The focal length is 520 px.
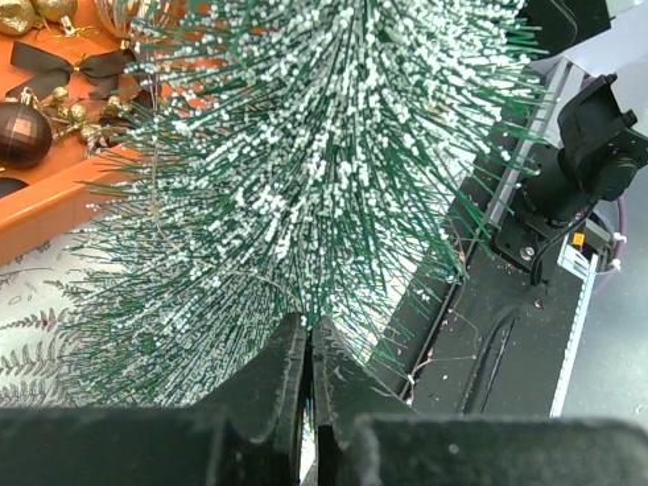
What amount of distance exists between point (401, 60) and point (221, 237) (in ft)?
0.224

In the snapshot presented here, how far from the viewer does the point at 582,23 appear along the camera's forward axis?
330 mm

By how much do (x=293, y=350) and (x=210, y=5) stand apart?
0.267 feet

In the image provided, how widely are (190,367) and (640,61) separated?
0.457 metres

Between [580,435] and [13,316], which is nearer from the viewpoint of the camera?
[580,435]

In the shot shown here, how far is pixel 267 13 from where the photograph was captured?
0.115 meters

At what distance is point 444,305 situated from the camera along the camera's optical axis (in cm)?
47.3

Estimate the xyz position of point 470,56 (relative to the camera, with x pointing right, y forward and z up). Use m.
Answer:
(0.034, 0.122, 0.044)

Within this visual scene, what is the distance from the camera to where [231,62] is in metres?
0.122

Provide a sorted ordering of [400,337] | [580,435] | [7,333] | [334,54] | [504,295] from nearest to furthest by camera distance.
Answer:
1. [580,435]
2. [334,54]
3. [7,333]
4. [400,337]
5. [504,295]

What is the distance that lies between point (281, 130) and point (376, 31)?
3.1 centimetres

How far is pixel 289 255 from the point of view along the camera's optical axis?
14.5 centimetres

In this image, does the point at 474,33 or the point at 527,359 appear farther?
the point at 527,359

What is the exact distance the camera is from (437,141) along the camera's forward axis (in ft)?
0.423

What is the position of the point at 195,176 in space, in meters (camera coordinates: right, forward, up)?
(-0.035, 0.140, 0.018)

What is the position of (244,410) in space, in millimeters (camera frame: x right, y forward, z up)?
(-12, 79, -26)

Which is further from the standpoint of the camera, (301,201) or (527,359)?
(527,359)

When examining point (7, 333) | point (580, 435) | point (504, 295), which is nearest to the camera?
point (580, 435)

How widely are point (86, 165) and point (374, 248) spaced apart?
0.731 feet

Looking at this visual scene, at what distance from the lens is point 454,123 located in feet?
0.416

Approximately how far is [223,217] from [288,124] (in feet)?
0.113

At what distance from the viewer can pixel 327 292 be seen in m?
0.152

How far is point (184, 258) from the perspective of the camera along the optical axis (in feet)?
0.515
